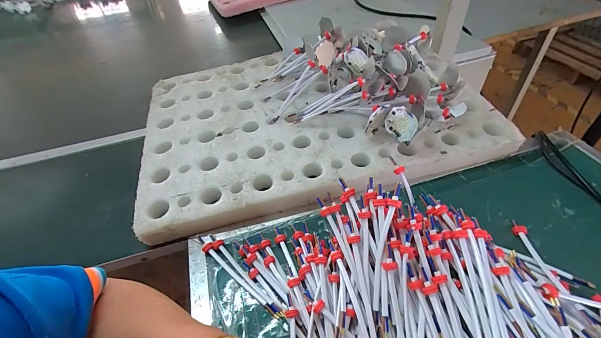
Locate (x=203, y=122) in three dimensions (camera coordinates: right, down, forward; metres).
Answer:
(-0.163, -0.078, 0.497)

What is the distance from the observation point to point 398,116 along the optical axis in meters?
0.418

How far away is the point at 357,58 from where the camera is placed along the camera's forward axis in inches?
18.61

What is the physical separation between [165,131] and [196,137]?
6.8 cm

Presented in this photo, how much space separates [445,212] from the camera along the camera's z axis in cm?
30.1

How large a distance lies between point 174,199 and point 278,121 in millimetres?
197

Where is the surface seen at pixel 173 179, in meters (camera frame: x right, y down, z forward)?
(-0.179, 0.015, 0.418)

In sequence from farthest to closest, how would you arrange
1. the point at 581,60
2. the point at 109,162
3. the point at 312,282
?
1. the point at 581,60
2. the point at 109,162
3. the point at 312,282

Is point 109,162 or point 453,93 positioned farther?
point 109,162

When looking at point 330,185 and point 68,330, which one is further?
point 330,185

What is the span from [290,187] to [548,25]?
2.931 feet

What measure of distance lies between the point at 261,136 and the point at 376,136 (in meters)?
0.176

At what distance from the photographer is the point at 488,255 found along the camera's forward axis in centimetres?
27.6

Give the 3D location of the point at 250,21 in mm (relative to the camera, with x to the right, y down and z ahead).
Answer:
(-166, -487, 977)

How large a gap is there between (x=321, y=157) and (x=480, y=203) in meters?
0.218

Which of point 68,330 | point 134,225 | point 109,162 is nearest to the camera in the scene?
point 68,330

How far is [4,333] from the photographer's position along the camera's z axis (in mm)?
184

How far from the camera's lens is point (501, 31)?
762 mm

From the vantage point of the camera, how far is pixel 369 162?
0.414m

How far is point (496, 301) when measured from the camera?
9.86 inches

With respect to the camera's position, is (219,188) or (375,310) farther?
(219,188)

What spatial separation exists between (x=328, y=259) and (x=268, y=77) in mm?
361

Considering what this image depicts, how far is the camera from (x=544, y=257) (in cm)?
33.5
